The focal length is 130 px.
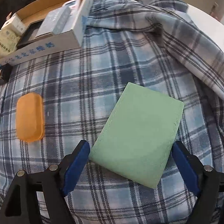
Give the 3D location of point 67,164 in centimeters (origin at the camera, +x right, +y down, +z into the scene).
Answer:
(-3.3, 3.7, 8.1)

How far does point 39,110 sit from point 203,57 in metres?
0.21

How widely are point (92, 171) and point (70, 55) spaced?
0.16 meters

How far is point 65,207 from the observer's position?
0.152 feet

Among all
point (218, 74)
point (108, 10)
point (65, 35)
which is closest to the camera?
point (218, 74)

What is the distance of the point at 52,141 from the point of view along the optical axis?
0.457 feet

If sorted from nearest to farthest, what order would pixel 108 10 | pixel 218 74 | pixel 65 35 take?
pixel 218 74 → pixel 65 35 → pixel 108 10

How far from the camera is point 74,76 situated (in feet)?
0.52

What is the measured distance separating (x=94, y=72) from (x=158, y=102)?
0.283 feet

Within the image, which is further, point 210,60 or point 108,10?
point 108,10

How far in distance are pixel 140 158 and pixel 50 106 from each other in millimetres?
124

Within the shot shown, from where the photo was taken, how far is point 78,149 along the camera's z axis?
0.10 m

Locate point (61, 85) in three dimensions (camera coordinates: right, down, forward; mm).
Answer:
(-69, -35, 157)

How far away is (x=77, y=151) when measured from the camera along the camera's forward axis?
0.10 metres

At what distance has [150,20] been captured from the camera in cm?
12.9

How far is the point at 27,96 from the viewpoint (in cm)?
13.9

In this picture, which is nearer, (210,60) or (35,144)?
(210,60)

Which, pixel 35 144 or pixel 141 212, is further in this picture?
pixel 35 144

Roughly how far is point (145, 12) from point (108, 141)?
16.8 centimetres

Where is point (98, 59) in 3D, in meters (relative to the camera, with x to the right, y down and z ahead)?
(-0.019, -0.070, 0.159)

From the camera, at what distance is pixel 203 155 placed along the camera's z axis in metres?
0.11

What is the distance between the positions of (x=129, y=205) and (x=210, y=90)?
164 millimetres

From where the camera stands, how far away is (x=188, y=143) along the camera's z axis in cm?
11.8
